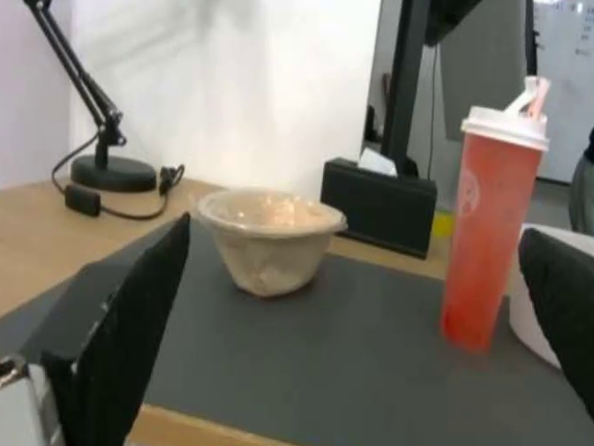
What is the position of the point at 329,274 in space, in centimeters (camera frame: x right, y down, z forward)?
(4.5, 5.2, 58.4)

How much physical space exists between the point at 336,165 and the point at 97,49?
2.025 ft

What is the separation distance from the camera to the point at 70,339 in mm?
81

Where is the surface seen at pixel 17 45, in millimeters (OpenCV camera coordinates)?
(-581, -277, 921)

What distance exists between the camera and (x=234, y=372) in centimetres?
35.4

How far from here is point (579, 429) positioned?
13.68 inches

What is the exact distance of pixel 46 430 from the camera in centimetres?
7.1

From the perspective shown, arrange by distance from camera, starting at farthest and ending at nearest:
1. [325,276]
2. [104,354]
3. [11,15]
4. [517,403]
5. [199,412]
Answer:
[11,15]
[325,276]
[517,403]
[199,412]
[104,354]

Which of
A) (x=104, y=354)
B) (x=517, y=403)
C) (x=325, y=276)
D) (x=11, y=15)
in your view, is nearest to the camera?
(x=104, y=354)

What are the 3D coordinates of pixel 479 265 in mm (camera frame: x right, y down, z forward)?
(188, 32, 428)

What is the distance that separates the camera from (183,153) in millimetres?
995

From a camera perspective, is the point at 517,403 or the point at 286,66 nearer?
the point at 517,403

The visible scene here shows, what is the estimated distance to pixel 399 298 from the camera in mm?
553

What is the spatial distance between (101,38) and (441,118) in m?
2.34

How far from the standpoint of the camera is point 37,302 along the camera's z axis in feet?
1.30

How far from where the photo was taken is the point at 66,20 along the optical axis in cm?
98.4

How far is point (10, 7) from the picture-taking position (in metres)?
0.90

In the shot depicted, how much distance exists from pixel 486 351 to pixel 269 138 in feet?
2.03

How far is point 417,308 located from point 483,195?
0.503 ft

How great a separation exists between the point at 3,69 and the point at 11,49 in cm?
3.5

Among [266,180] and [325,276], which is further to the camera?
[266,180]

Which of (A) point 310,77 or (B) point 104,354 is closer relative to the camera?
(B) point 104,354

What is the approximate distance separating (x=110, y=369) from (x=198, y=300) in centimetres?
37.2
